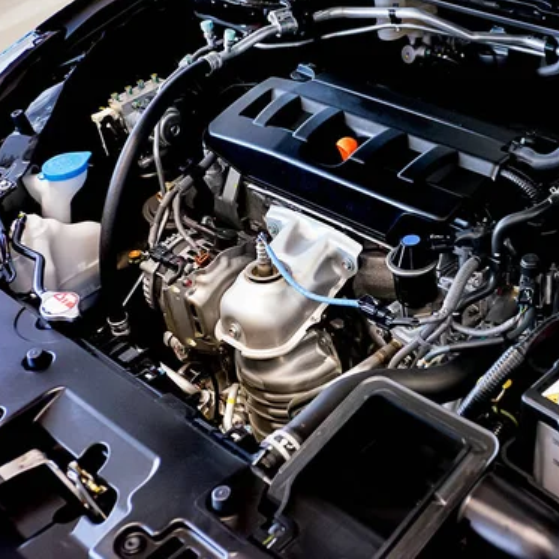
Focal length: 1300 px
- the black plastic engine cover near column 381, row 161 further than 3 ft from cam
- Yep
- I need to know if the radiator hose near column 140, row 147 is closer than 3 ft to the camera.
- Nope
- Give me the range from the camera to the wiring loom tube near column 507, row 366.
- 4.8 ft
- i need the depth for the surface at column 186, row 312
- 5.8 ft
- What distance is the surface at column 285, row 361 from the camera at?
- 5.5 ft
